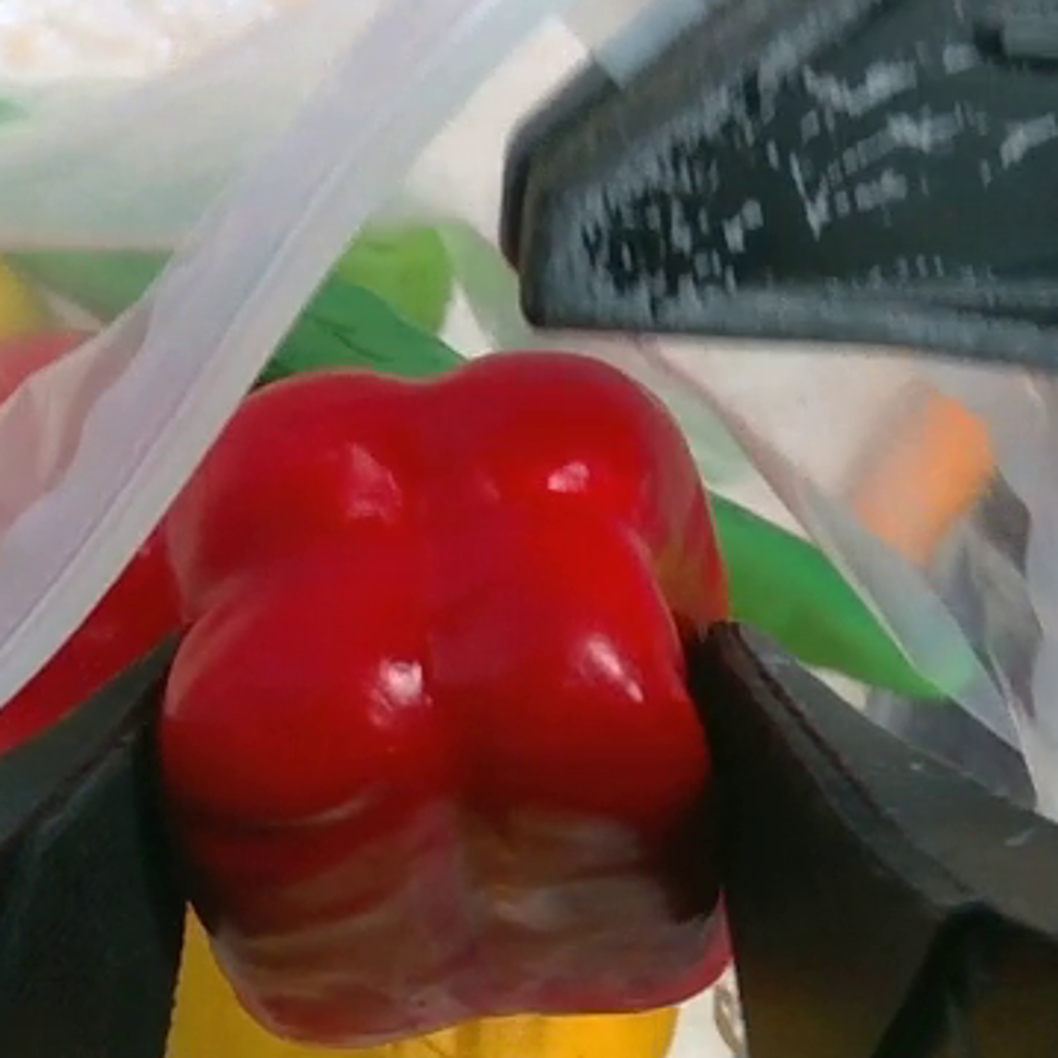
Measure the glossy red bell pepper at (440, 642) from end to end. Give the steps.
True size ~ 6.2 cm
Endpoints: (414, 383), (478, 1014)
Size in pixels = sqrt((478 - 414)**2 + (1014 - 383)**2) = 634 px
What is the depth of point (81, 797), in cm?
9.4
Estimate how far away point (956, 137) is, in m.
0.09
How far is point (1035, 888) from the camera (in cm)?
7.4
